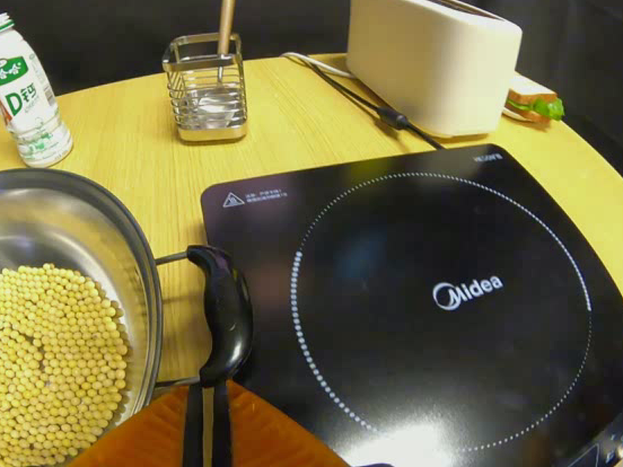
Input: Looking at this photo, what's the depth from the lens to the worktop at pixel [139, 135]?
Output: ~367 mm
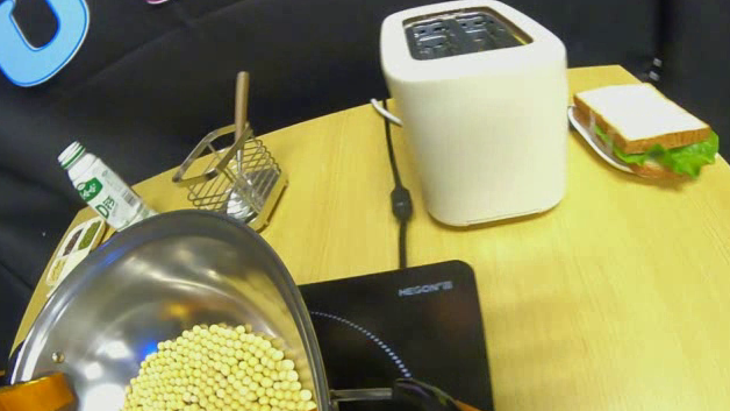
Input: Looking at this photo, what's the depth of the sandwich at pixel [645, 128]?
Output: ~271 mm
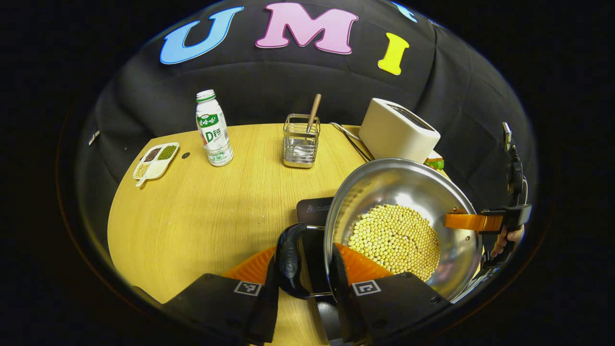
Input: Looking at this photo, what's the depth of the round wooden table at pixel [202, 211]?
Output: ~249 mm
